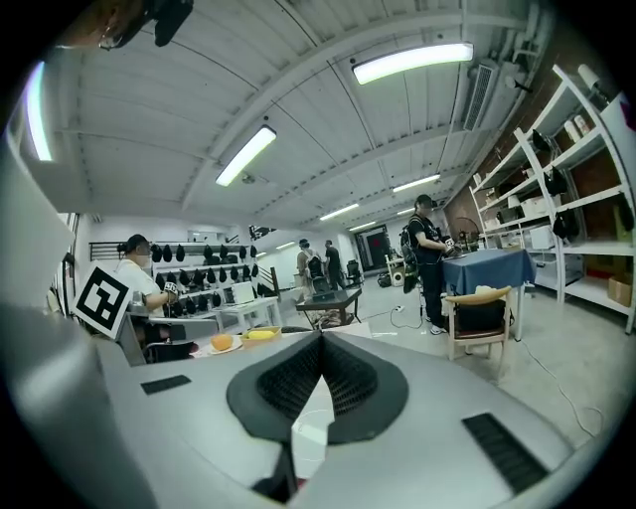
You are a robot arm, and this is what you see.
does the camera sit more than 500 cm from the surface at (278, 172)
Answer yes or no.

no

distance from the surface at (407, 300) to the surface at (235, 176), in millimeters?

3751 mm

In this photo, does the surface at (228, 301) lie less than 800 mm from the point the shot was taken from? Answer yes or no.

no

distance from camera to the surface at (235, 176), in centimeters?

183.9 cm

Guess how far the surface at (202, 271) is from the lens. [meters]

2.184 m

